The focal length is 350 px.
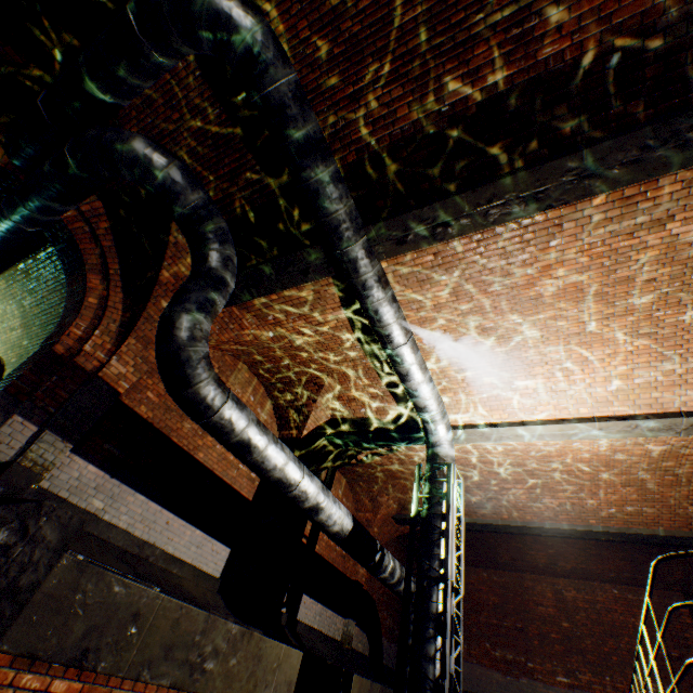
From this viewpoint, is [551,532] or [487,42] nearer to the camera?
[487,42]

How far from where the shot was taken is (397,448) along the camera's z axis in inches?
369

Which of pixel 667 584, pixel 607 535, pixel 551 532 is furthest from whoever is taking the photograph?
pixel 667 584

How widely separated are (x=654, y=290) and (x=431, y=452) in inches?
184

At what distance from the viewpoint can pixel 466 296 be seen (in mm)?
5750

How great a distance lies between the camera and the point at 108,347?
5.80 metres

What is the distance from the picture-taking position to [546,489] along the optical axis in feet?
30.7

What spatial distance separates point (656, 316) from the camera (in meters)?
5.30

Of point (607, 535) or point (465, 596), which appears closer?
point (607, 535)

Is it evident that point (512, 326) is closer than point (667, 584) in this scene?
Yes

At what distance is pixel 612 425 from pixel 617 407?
35cm

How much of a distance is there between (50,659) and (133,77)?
5.91 m

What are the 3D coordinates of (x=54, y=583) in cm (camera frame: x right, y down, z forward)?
(-255, 207, 303)

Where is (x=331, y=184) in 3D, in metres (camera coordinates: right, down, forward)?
(-0.19, -2.06, 4.41)

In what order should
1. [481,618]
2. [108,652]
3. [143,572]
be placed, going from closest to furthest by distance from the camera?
[108,652]
[143,572]
[481,618]

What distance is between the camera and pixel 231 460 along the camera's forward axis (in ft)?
25.6

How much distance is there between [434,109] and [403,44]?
2.37 ft

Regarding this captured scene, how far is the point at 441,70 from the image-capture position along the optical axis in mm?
3838

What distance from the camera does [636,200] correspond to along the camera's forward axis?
4094 mm

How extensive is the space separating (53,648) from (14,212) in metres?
5.92

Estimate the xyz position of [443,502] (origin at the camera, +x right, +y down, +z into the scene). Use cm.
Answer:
(183, 295, 654)

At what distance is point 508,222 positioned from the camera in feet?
14.4

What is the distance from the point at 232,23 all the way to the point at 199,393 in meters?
3.96
